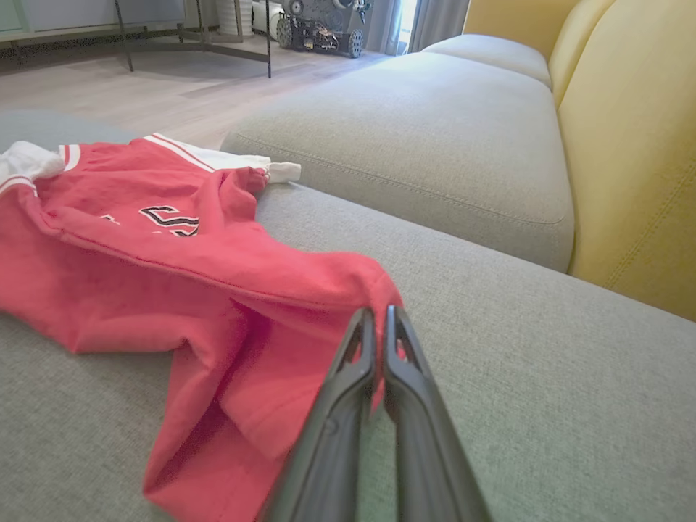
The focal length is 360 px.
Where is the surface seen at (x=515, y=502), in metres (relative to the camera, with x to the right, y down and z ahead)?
(0.070, 0.101, 0.135)

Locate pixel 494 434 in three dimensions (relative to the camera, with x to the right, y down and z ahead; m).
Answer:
(0.070, 0.083, 0.159)

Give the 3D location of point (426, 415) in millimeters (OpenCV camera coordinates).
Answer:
(15, 30, 67)

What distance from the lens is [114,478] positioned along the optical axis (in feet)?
0.444

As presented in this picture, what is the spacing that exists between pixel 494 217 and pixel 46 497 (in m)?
0.473

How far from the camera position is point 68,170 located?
29.4 cm

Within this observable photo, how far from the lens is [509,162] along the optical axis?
1.732ft

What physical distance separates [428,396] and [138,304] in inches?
6.15

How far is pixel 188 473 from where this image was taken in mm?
129

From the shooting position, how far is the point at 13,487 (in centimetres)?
13.1

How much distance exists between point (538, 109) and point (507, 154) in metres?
0.422

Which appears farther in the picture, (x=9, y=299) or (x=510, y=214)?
(x=510, y=214)

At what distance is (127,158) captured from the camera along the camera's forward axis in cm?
33.4

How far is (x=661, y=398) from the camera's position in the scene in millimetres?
188

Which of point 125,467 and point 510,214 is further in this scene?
point 510,214

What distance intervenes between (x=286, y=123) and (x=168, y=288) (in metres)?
0.455

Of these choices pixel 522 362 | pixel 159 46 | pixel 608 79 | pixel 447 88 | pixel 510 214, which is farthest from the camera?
pixel 159 46

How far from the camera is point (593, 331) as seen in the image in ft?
0.757

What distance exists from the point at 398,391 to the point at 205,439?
10.1 cm

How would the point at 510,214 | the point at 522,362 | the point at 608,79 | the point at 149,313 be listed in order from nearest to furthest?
the point at 149,313
the point at 522,362
the point at 510,214
the point at 608,79

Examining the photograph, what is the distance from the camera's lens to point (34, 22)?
70.46 inches

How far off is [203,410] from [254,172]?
23.4 centimetres
